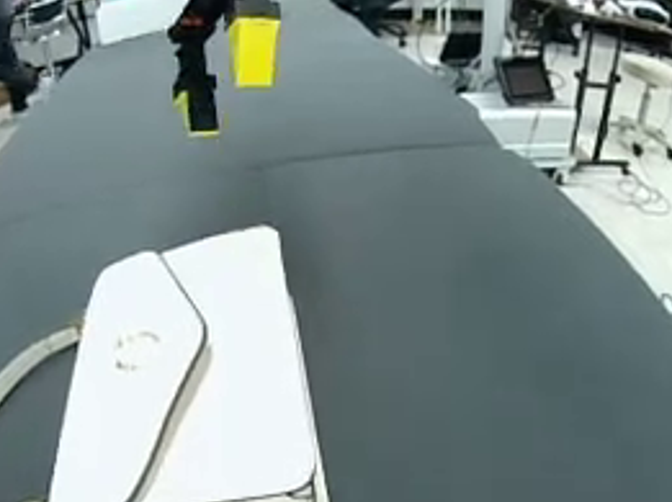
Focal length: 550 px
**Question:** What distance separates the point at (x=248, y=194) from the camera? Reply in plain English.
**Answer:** The distance from the camera to the point at (x=248, y=194) is 1.7 ft.

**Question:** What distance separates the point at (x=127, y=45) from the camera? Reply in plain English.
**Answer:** The distance from the camera to the point at (x=127, y=45) is 4.3 ft.

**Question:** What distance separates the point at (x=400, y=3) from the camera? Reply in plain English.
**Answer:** The distance from the camera to the point at (x=400, y=3) is 16.1 ft.

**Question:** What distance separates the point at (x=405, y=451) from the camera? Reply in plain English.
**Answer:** The distance from the camera to the point at (x=405, y=451) is 0.9 ft.

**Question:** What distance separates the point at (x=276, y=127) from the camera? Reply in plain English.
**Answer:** The distance from the camera to the point at (x=276, y=127) is 2.2 ft.

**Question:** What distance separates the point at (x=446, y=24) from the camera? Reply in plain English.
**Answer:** The distance from the camera to the point at (x=446, y=24) is 16.2 ft.

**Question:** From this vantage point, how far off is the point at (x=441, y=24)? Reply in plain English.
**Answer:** The depth of the point at (x=441, y=24) is 16.2 ft.

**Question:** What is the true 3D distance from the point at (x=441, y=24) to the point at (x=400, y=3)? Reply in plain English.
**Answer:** Between the point at (x=441, y=24) and the point at (x=400, y=3), the distance is 1.4 ft.

